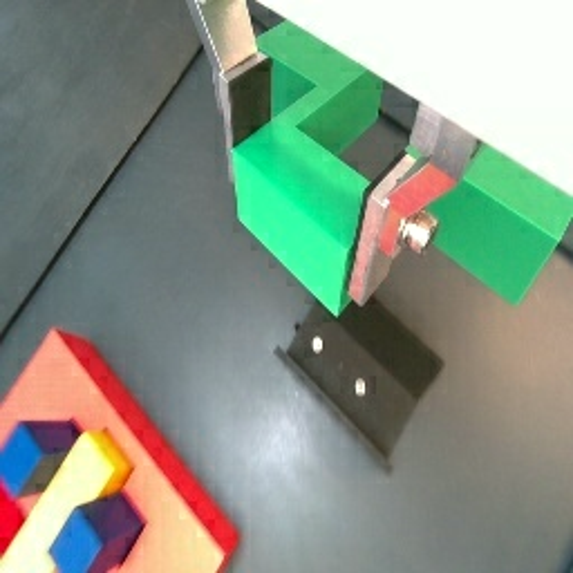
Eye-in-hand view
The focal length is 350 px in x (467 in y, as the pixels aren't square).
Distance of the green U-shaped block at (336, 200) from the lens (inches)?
Approx. 5.5 inches
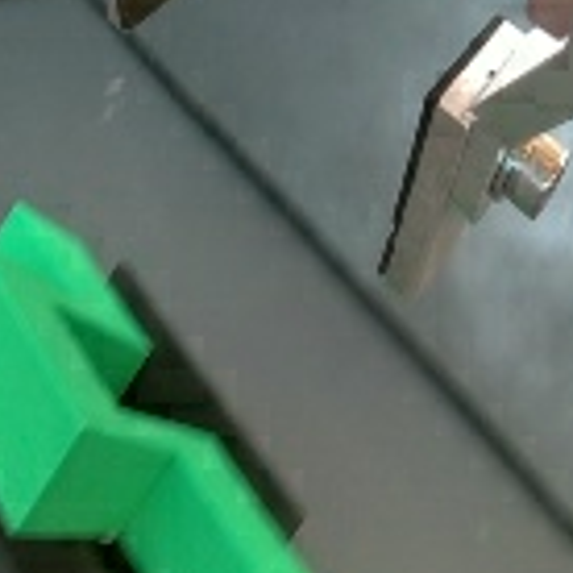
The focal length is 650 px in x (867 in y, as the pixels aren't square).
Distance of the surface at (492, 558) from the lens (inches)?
Approx. 12.6 inches
